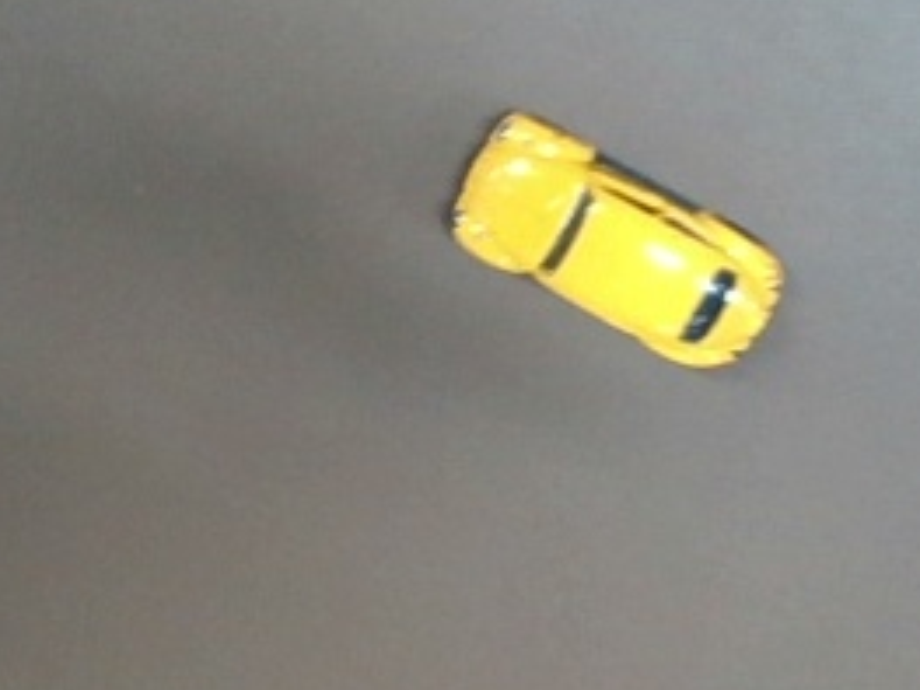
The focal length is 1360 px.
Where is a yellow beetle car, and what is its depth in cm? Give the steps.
Location: (550, 211)
Edge pixels: (470, 165), (764, 329)
Apparent span = √((764 − 470)² + (329 − 165)²) = 337 px
Physical span ≈ 10.3 cm
Distance from the camera = focal length × physical span ÷ apparent span = 1360 × 10.3 ÷ 337 = 41.6 cm
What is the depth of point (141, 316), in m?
0.469
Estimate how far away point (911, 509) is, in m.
0.451
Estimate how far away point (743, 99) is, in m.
0.424
